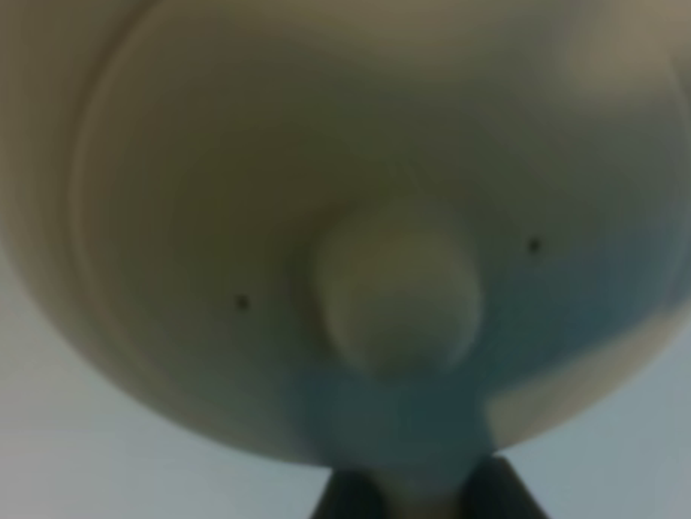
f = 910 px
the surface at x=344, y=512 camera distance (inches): 4.0
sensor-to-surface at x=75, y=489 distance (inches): 14.2
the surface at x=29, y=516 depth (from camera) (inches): 14.8
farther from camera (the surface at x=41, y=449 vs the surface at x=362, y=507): surface at x=41, y=449
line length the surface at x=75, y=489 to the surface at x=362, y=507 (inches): 11.3
